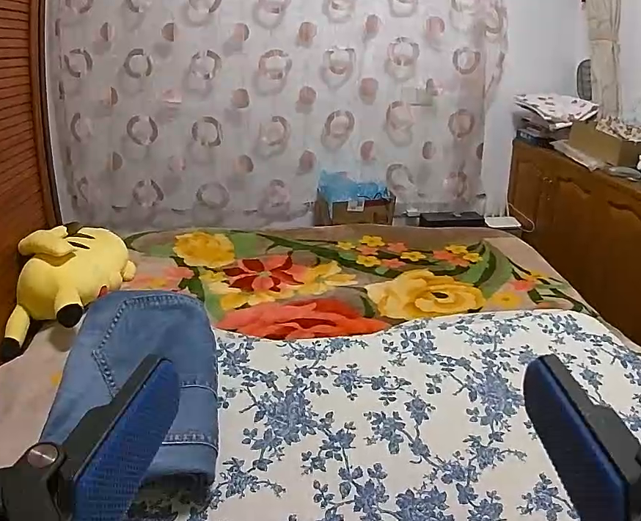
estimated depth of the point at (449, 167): 82.2 inches
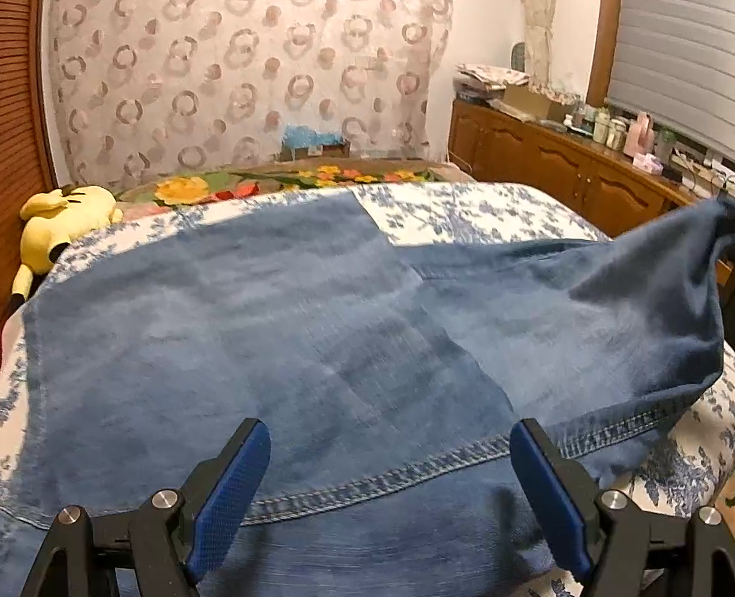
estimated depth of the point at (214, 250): 8.6 inches
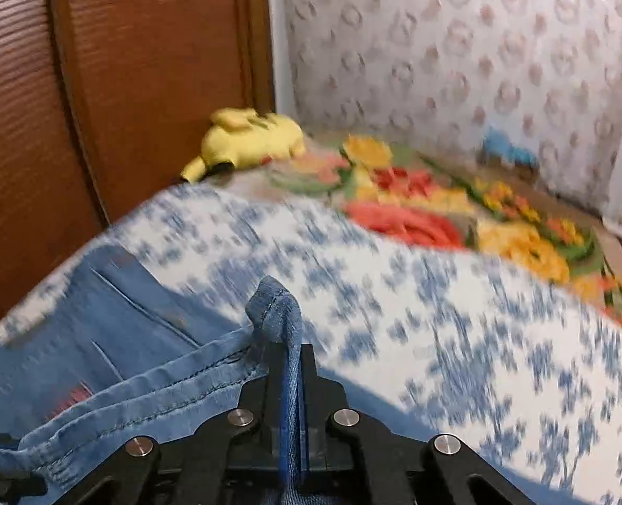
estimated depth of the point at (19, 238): 21.3 inches
